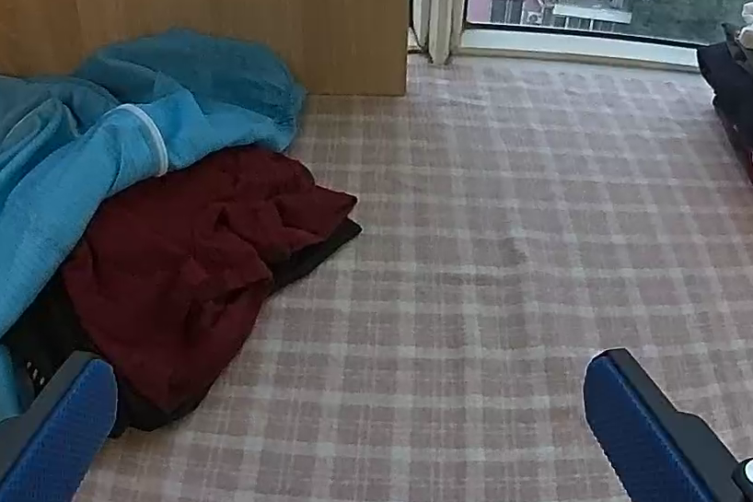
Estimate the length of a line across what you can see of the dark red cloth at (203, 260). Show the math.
Real span ~ 13.2 cm
Opposite edges: (120, 192), (260, 306)
Span in the image = sqrt((260 - 120)**2 + (306 - 192)**2) = 181 px
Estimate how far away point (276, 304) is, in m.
0.425
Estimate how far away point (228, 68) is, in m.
0.590
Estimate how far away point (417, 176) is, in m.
0.531
